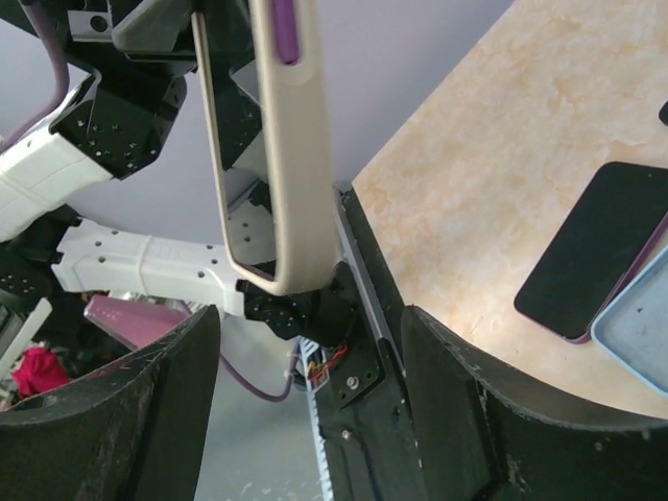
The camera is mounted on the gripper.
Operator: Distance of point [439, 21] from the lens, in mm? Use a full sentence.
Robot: Seen from the camera, point [439, 21] lies at a depth of 655 millimetres.
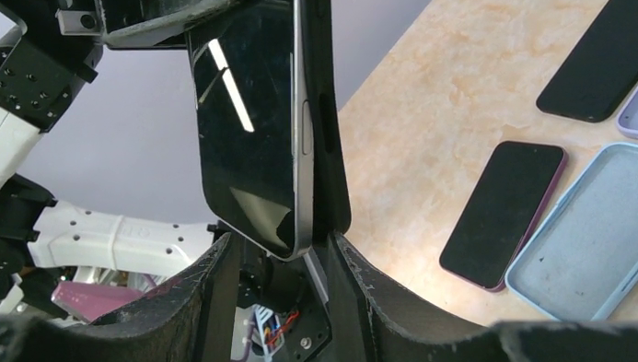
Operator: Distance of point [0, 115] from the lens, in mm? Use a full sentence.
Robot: Seen from the camera, point [0, 115] lies at a depth of 279 millimetres.
